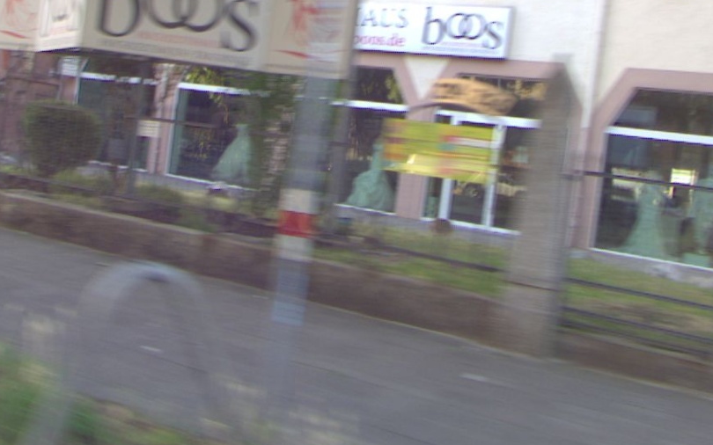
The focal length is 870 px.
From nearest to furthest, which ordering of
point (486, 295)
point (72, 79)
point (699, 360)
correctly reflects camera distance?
point (699, 360)
point (486, 295)
point (72, 79)

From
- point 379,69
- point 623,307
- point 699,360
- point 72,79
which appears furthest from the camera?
point 72,79

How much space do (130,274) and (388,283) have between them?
87.8 inches

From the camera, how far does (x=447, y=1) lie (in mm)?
18186

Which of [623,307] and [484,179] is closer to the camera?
[484,179]

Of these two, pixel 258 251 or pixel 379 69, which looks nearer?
pixel 258 251

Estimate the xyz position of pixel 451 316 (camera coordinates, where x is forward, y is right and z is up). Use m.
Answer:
(6.67, 0.70, -0.67)

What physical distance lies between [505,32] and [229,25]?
31.5 ft

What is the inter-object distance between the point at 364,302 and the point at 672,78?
1134 cm

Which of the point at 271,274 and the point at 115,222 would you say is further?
the point at 115,222

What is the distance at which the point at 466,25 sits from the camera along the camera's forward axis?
17805 mm

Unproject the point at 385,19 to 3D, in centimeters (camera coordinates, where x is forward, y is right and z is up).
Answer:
(1865, 62, 424)

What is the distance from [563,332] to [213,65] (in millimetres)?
4738

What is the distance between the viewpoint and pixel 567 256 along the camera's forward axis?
648 centimetres

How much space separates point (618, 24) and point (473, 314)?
38.3ft

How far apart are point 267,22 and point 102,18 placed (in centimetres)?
178

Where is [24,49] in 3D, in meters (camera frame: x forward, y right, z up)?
(8.94, -3.55, 1.77)

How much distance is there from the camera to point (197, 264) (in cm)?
773

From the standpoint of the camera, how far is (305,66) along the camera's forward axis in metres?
8.94

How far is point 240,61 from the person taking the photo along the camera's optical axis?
30.0 feet

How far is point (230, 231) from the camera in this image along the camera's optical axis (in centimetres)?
857

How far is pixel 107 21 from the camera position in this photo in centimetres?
898

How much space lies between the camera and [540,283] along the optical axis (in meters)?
6.32
